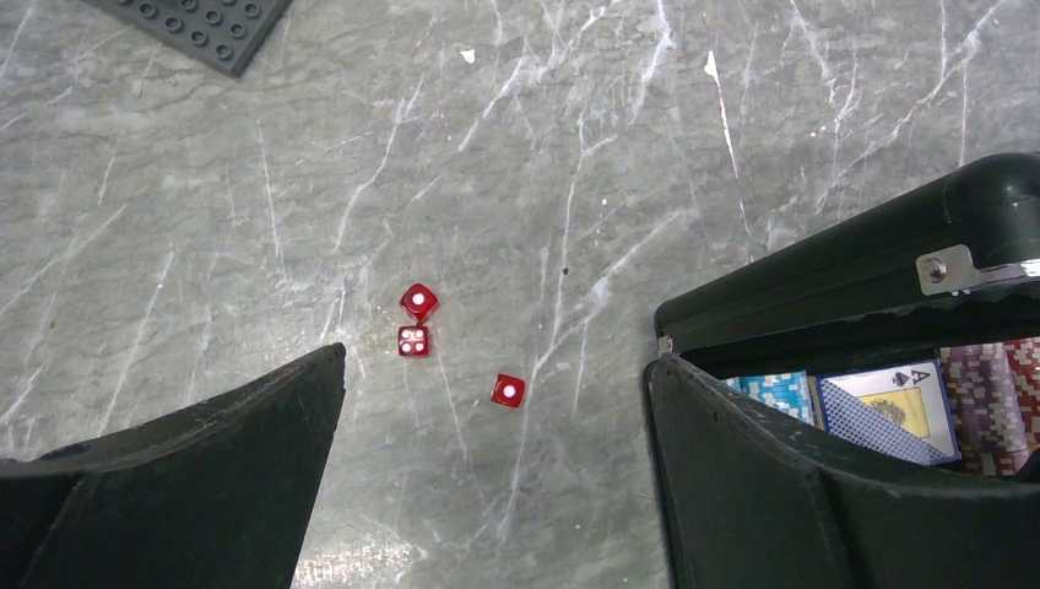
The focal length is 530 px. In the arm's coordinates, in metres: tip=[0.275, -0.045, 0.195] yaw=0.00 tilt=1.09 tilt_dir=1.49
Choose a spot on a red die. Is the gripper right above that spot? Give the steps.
Red die: pixel (507, 395)
Spot straight below the gripper: (463, 382)
Error right in the picture: about 0.025 m
Error up in the picture: about -0.008 m
Picture right, in the arm's axes = (cos(yaw), sin(yaw)) = (cos(0.00), sin(0.00)) = (1.000, 0.000)
Picture up, in the arm's axes = (-sin(yaw), cos(yaw)) = (0.000, 1.000)
Move = error right * picture right + error up * picture up = 0.025 * (1.000, 0.000) + (-0.008) * (0.000, 1.000) = (0.025, -0.008) m
Goal = tip + move = (0.275, -0.045) + (0.025, -0.008) = (0.300, -0.053) m
Distance to move = sqrt(0.025^2 + (-0.008)^2) = 0.026 m
Lined up (within 0.02 m)? 0.026 >= 0.02, so no
